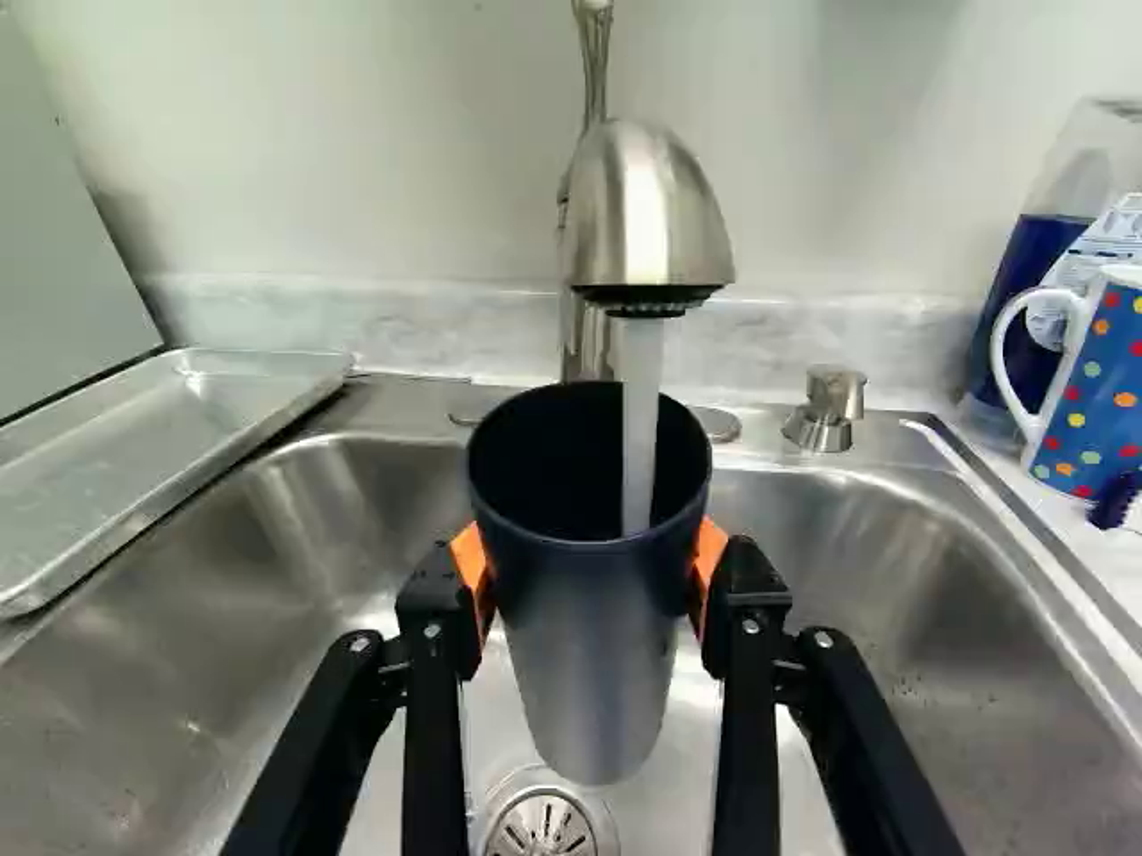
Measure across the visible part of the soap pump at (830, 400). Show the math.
Physical span ≈ 6.7 cm
Endpoints: (812, 449), (843, 367)
Apparent span = √((843 − 812)² + (449 − 367)²) = 88 px
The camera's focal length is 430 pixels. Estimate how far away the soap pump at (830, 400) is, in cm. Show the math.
Distance = focal length × physical span ÷ apparent span = 430 × 6.7 ÷ 88 = 32.7 cm
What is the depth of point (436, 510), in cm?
39.3
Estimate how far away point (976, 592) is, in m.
0.257
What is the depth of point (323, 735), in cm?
9.6
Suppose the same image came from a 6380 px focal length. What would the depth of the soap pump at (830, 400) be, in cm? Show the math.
Distance = focal length × physical span ÷ apparent span = 6380 × 6.7 ÷ 88 = 485.8 cm
